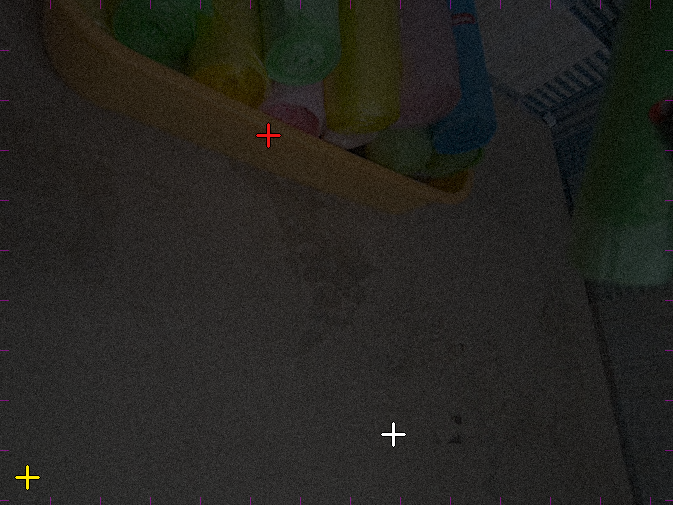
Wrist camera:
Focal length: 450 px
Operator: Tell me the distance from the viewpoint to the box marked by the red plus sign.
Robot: I'd estimate 27.4 cm.
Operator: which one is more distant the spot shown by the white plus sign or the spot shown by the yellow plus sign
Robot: Looks like the spot shown by the white plus sign.
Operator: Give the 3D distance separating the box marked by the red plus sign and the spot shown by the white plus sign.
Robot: Straight line: 23.8 cm.
